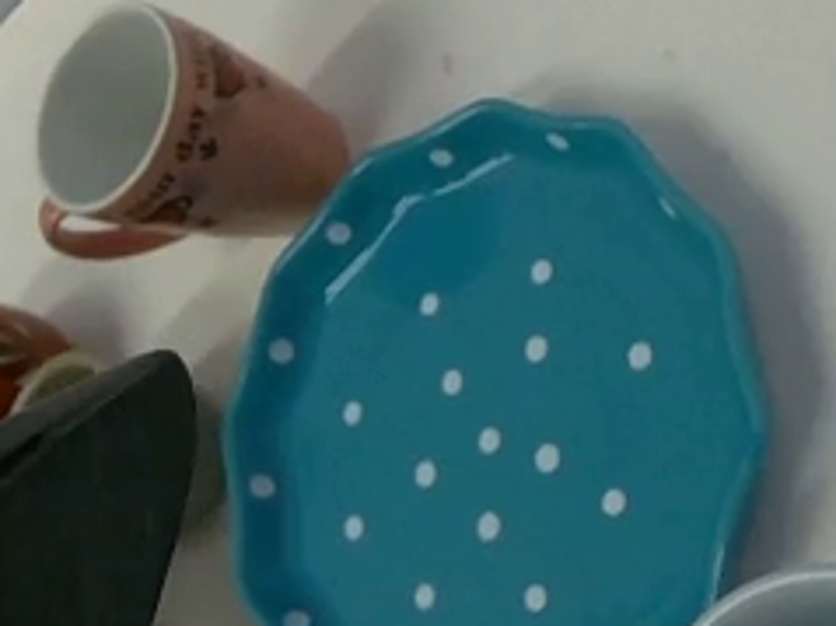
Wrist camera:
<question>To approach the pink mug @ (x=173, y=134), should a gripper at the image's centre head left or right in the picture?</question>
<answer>left</answer>
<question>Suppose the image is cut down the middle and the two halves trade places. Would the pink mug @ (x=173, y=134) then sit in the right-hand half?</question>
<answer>yes</answer>
